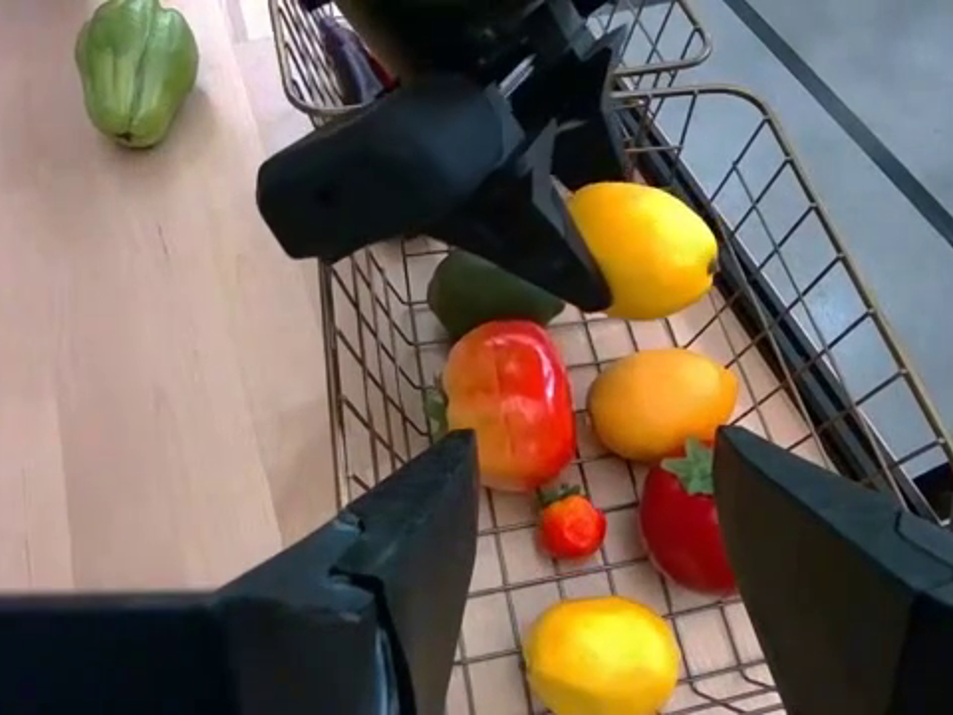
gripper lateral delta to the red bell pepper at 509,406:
0.019 m left
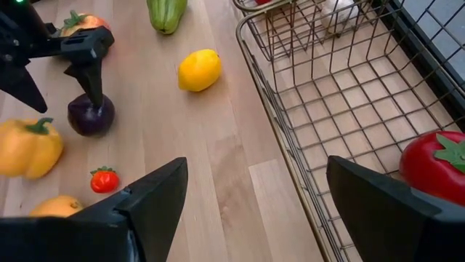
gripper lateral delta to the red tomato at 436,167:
0.175 m right
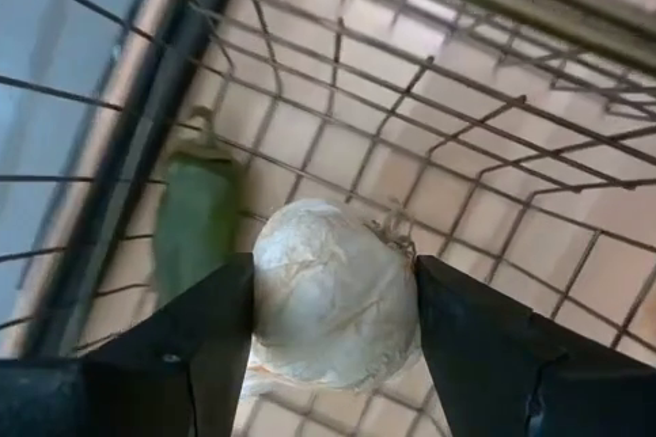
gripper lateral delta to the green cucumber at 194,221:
0.055 m left
